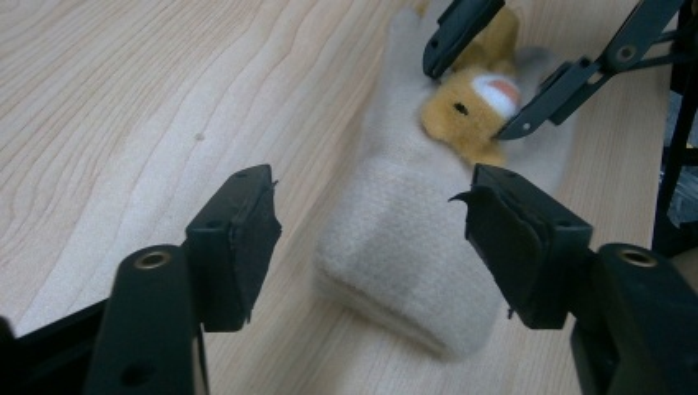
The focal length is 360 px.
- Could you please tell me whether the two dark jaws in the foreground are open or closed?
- Open, with a gap between them
- Along the viewing direction, how far away is point <158, 94>? Reply in plain English.
- Estimated at 175 millimetres.
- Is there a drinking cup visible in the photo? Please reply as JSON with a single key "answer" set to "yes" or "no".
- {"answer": "no"}
- Estimate the camera's range to the fleecy cream mitten at <412, 264>. Reply in plain English.
- It's roughly 139 millimetres from the lens.
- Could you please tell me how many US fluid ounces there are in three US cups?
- 24 fluid ounces
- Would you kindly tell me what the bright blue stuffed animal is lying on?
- The stuffed animal is actually golden-tan rather than blue, and it is lying on a pale, soft fabric item.
- Judging by depth only, is point <170, 65> nearer to the viewer than point <646, 107>? Yes or no?
- yes
